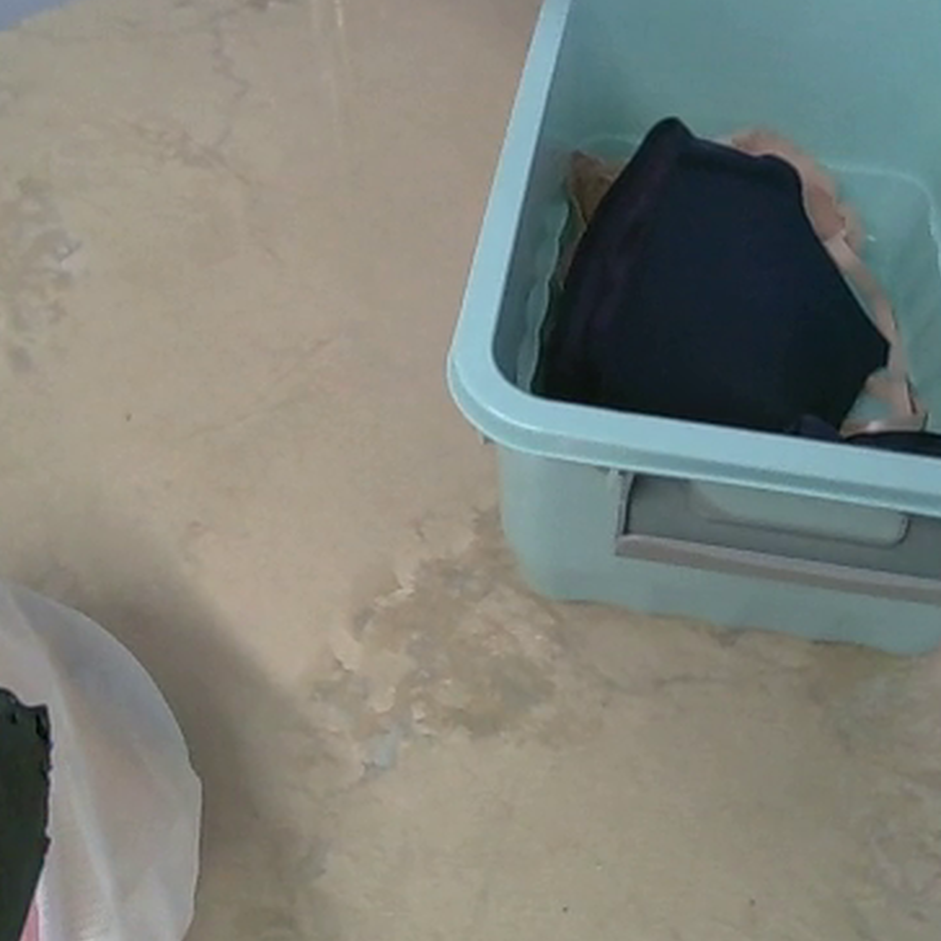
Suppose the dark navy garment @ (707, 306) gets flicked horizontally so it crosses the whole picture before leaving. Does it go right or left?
left
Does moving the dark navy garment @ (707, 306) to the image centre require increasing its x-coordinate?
no
